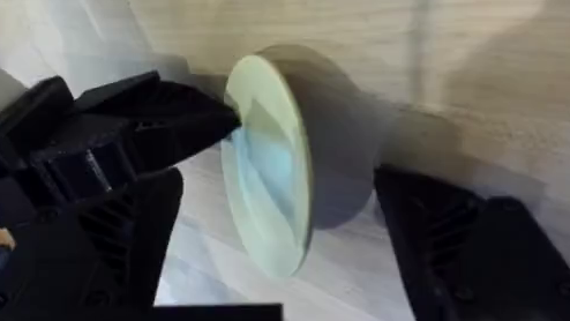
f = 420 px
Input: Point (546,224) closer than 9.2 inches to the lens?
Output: Yes.
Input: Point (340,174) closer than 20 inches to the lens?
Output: Yes.
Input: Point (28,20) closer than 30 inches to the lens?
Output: Yes.
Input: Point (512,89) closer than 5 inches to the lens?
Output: No.
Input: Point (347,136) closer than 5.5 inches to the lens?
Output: No.
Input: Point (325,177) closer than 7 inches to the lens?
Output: No.
